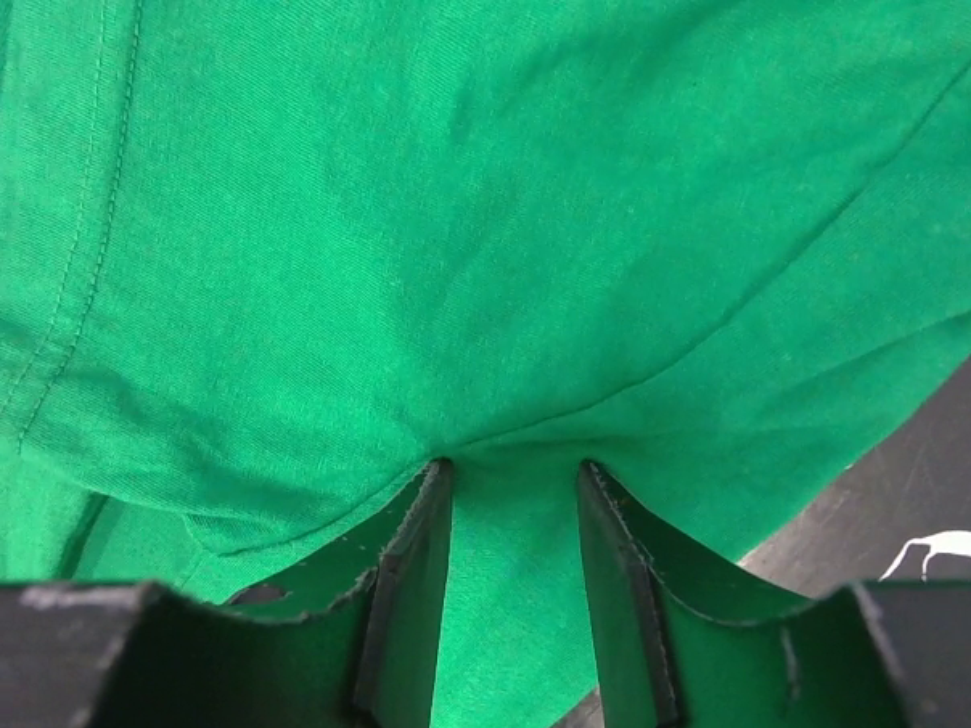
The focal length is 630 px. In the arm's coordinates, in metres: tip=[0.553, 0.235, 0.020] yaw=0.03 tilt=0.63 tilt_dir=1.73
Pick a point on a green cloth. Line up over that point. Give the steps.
Green cloth: at (330, 245)
Where the gripper would land: (514, 472)
Error right in the image ≈ -0.038 m
Error up in the image ≈ 0.053 m
Image right, in the arm's axes = (cos(yaw), sin(yaw)) = (cos(0.03), sin(0.03)) = (1.000, 0.030)
Image up, in the arm's axes = (-sin(yaw), cos(yaw)) = (-0.030, 1.000)
Move = error right * image right + error up * image up = -0.038 * (1.000, 0.030) + 0.053 * (-0.030, 1.000) = (-0.040, 0.052) m
New position = tip + move = (0.553, 0.235) + (-0.040, 0.052) = (0.513, 0.287) m
Distance to move = sqrt((-0.040)^2 + 0.052^2) = 0.066 m
Already lined up (within 0.02 m)? 0.066 >= 0.02, so no
